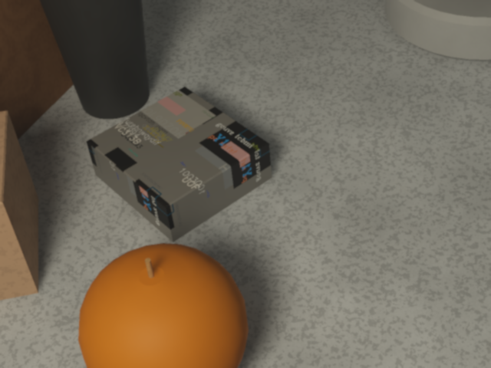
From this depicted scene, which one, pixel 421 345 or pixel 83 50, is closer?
pixel 421 345

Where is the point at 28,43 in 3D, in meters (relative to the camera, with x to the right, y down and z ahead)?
(-0.141, -0.091, 0.543)

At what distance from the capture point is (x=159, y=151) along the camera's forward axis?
1.611 feet

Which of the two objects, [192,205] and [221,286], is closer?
[221,286]

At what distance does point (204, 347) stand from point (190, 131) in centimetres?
17.9

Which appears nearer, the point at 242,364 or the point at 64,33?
the point at 242,364

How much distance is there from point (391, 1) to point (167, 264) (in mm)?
317

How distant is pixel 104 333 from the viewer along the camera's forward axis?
35.6 cm

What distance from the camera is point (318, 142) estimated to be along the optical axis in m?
0.530

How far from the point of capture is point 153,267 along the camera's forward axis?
0.367m

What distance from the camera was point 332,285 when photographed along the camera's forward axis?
17.46 inches

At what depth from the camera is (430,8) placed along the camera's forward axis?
568 mm

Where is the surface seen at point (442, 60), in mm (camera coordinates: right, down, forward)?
(137, -86, 583)

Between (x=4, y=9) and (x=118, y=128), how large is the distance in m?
0.102

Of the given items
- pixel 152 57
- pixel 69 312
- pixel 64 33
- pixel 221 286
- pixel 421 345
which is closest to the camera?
pixel 221 286

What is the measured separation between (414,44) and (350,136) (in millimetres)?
106

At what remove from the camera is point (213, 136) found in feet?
1.631

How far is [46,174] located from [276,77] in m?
0.172

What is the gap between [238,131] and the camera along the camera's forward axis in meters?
0.498

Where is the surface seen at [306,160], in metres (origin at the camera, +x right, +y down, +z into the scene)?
(0.038, -0.014, 0.518)

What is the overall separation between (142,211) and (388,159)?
0.502 ft

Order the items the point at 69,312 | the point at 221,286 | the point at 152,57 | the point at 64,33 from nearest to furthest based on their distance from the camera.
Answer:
1. the point at 221,286
2. the point at 69,312
3. the point at 64,33
4. the point at 152,57

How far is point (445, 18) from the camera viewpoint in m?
0.563
